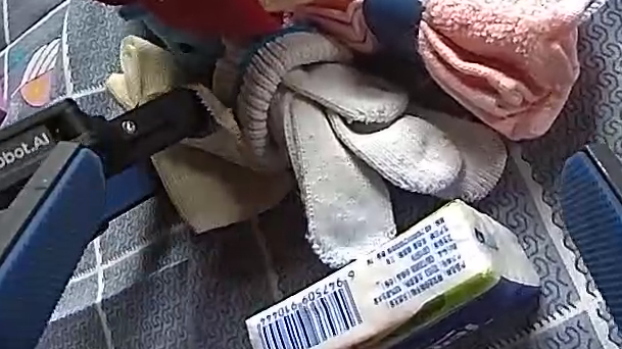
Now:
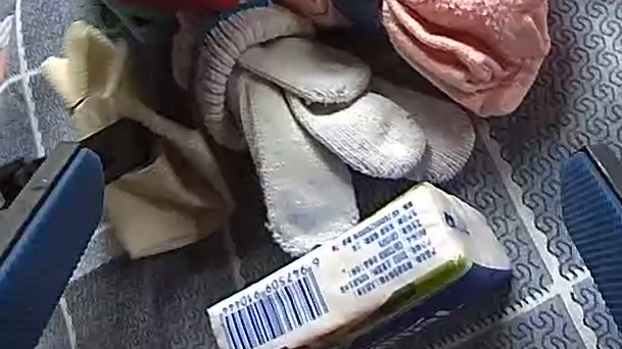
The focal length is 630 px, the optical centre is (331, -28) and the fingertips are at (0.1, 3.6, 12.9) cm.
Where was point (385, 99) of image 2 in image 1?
[422, 120]
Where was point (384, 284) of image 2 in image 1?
[415, 296]
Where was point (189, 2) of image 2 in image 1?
[233, 27]
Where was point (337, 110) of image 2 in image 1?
[377, 129]
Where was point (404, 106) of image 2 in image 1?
[441, 128]
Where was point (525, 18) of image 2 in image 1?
[553, 46]
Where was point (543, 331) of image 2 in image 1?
[569, 346]
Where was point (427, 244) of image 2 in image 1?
[457, 258]
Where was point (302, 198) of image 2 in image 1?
[343, 212]
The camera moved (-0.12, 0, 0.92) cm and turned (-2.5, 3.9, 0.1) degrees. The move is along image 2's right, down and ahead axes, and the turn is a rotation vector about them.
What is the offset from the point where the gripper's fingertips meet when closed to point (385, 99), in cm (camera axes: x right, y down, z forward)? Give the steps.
Match in image 1: (422, 120)
Lens distortion: small
Without the rotation = (422, 120) rotated by (2.5, -3.9, -0.1) degrees = (378, 90)
Disparity in y = 90 − 99 = -9 px, too small to triangulate
Estimated depth ≈ 20.9 cm
Right of the camera = (x − centre x) × depth / focal length = (385 − 331) × 20.9 / 630 = 1.8 cm
Down from the camera = (y − centre y) × depth / focal length = (99 − (-28)) × 20.9 / 630 = 4.2 cm
From the fingertips = (right, down, depth) − fingertips = (1.8, 4.2, 20.9) − (0.1, 3.6, 12.9) = (1.7, 0.6, 8.0) cm
Between the fingers? no
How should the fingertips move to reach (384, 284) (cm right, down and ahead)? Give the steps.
Match in image 1: (415, 296)
Lens distortion: too large to triangulate
Estimated depth ≈ 13.6 cm
Right of the camera ≈ 1.3 cm
Down from the camera ≈ 7.4 cm
From the fingertips = (right, down, depth) − fingertips = (1.3, 7.4, 13.6) − (0.1, 3.6, 12.9) = (1.2, 3.8, 0.7) cm
Between the fingers? no
